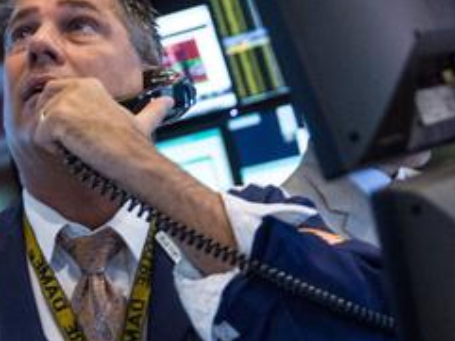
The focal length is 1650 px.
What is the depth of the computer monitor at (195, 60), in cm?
550.8
